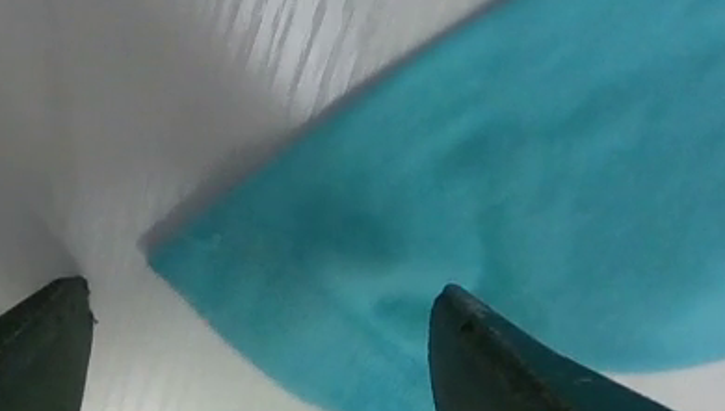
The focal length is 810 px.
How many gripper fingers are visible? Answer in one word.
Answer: Two
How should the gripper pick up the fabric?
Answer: Pinch a corner or edge of it gently and lift slowly so that it doesn't slip or bunch up.
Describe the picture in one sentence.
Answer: A piece of teal fabric lies on a pale surface, with two dark gripper fingertips at the bottom of the view.
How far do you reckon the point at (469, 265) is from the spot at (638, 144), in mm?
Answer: 44
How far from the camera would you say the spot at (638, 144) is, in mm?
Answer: 179
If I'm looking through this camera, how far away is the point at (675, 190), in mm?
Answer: 180
